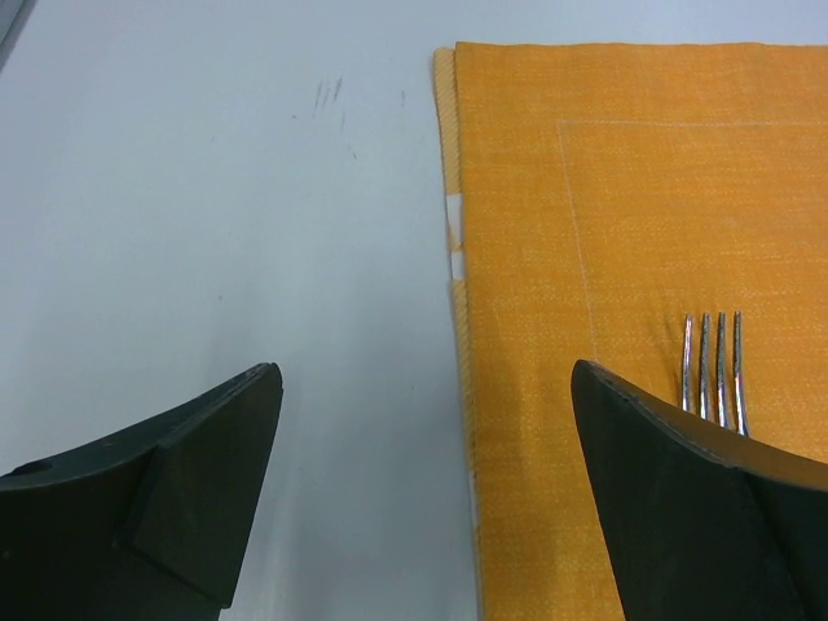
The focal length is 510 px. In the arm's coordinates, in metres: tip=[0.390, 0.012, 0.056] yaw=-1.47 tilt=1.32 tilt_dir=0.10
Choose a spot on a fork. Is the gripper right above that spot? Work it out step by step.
Fork: at (705, 404)
Going straight down, the gripper lands at: (423, 410)
Error right in the picture ≈ 0.102 m
Error up in the picture ≈ 0.001 m
Picture right, in the arm's axes = (cos(yaw), sin(yaw)) = (cos(-1.47), sin(-1.47)) = (0.101, -0.995)
Picture up, in the arm's axes = (-sin(yaw), cos(yaw)) = (0.995, 0.101)
Move = error right · picture right + error up · picture up = 0.102 · (0.101, -0.995) + 0.001 · (0.995, 0.101) = (0.011, -0.101) m
Target = tip + move = (0.390, 0.012) + (0.011, -0.101) = (0.401, -0.089) m
Length of the move = √(0.011² + (-0.101)²) = 0.102 m
Lined up (within 0.02 m)? 0.102 ≥ 0.02, so no
